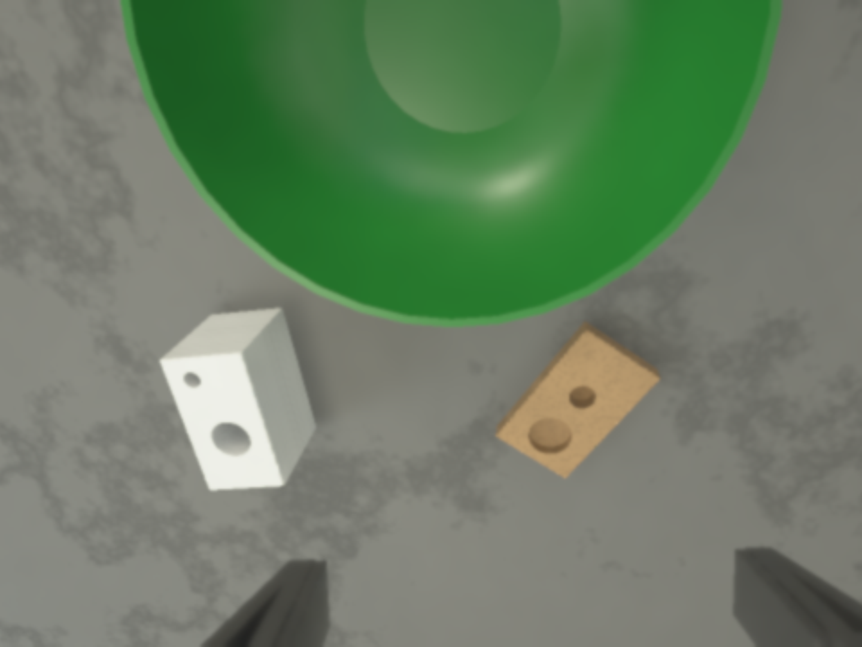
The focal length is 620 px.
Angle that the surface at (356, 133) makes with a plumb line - 52 deg
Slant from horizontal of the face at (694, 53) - 59 deg
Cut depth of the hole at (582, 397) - 0.8 centimeters
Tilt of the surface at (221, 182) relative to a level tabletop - 81 deg
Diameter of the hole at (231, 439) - 1.9 centimeters
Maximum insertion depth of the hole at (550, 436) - 0.6 centimeters
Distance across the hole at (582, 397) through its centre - 1.3 centimeters
